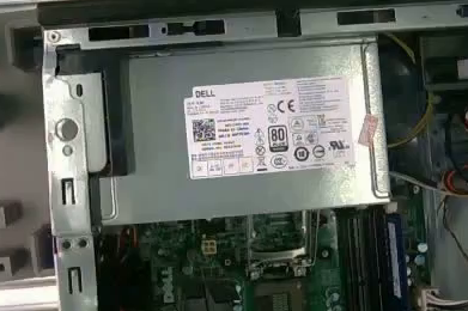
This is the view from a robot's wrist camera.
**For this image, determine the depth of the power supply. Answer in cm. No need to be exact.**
22

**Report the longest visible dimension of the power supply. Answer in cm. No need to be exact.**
12

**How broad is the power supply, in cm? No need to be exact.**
8

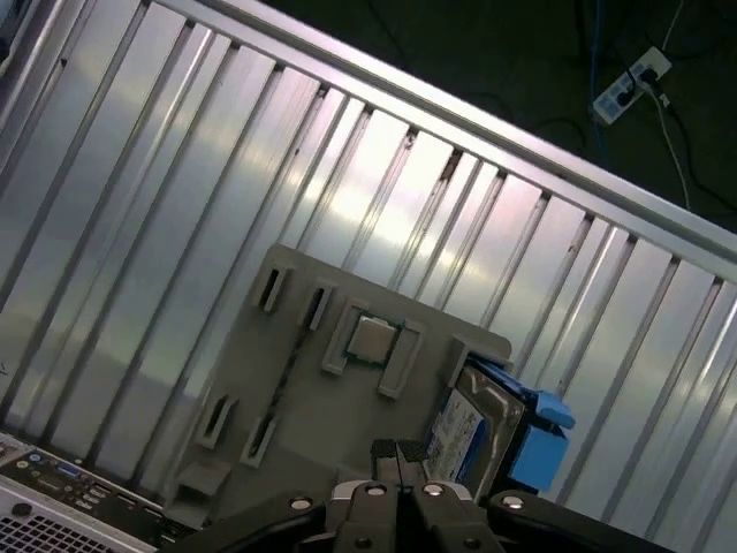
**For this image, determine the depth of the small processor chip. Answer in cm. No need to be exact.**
35

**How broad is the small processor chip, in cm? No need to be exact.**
3

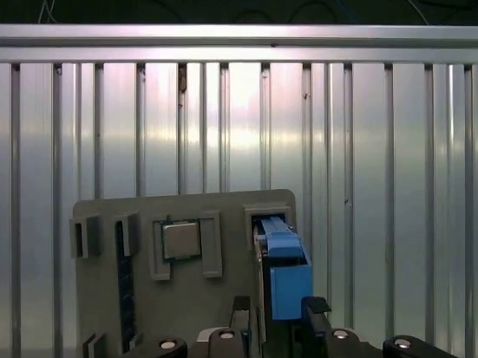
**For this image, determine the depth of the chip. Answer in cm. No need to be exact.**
31

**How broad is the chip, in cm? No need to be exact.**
3

